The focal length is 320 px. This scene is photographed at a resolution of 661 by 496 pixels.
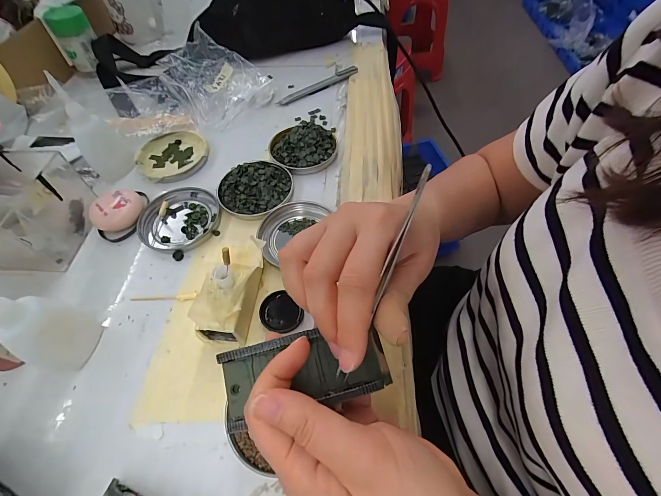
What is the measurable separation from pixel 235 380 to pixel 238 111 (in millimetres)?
352

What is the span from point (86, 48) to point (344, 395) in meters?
0.597

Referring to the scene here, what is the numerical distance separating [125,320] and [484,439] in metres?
0.327

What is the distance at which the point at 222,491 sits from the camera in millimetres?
206

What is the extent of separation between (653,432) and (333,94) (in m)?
0.450

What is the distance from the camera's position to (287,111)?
43.6 cm

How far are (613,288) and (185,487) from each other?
0.286m

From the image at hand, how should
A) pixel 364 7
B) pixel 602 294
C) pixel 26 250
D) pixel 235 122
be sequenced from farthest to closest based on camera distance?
pixel 364 7
pixel 235 122
pixel 26 250
pixel 602 294

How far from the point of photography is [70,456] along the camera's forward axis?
8.75 inches

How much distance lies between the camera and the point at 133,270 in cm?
30.1

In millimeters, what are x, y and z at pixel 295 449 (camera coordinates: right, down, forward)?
(-16, 94, 150)

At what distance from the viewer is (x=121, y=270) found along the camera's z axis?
11.80 inches

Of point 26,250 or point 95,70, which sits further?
point 95,70

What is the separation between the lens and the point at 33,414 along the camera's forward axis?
23.8 cm

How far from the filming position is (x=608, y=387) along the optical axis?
16.6 centimetres

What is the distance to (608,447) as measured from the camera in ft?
0.506

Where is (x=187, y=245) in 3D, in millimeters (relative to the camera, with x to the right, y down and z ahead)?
(-139, -3, 312)

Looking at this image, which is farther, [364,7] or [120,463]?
[364,7]

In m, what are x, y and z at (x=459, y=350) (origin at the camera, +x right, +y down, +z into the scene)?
(0.129, 0.103, 0.324)

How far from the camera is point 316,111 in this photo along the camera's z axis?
0.429m

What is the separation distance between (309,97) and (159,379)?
0.382m

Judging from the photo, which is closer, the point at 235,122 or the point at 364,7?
the point at 235,122

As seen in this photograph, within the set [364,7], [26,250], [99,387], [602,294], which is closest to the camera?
[602,294]
